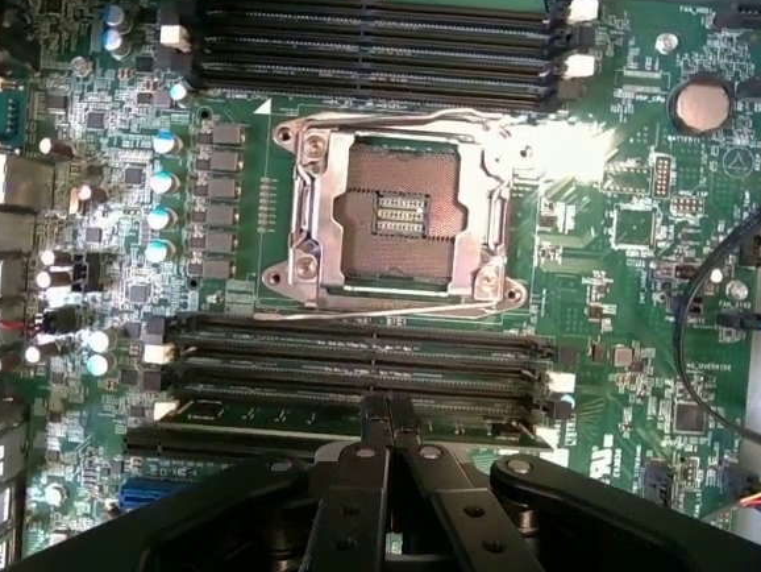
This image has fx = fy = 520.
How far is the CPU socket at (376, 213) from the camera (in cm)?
19.6
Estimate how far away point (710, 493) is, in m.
0.202
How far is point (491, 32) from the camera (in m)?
0.197
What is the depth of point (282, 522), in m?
0.096
